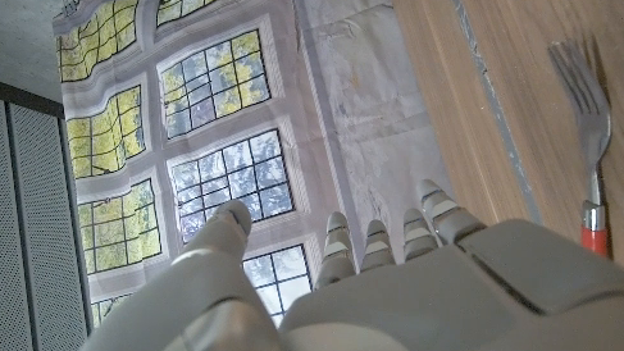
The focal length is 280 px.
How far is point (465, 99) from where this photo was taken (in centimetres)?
34.1

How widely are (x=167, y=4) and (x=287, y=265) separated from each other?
26.95 inches

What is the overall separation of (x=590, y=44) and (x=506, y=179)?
0.16 metres

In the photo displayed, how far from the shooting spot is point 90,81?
2.797 feet

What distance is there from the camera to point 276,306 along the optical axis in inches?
21.70

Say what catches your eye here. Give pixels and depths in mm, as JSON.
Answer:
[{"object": "red handle", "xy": [593, 237], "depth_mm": 168}]

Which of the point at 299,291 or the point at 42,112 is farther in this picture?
the point at 42,112

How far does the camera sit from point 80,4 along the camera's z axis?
0.92 meters

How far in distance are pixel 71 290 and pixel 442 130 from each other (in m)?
1.53

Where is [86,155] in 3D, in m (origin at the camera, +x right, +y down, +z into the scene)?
(-0.589, -0.044, 0.797)

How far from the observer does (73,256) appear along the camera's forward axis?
4.250 ft

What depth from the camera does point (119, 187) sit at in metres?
0.77

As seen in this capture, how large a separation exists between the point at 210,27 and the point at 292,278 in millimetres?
568

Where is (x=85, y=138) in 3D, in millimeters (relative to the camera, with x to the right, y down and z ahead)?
(-602, -86, 814)

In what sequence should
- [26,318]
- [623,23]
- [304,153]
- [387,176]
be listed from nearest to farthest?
[623,23]
[387,176]
[304,153]
[26,318]

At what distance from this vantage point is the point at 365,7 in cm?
61.9

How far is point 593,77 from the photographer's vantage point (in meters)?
0.15

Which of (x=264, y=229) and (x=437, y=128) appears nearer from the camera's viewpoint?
(x=437, y=128)
